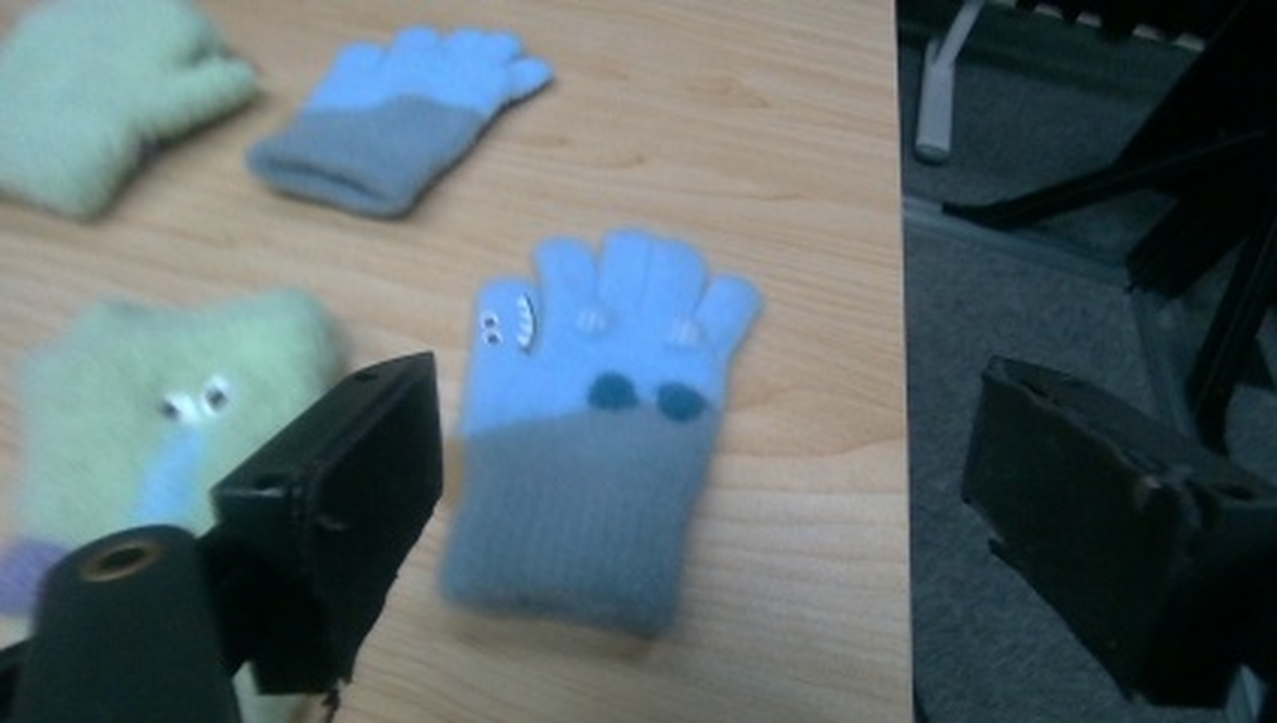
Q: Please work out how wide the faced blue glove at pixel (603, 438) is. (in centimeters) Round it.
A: Around 7 centimeters
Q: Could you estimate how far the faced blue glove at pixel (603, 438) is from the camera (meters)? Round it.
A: Around 0.17 meters
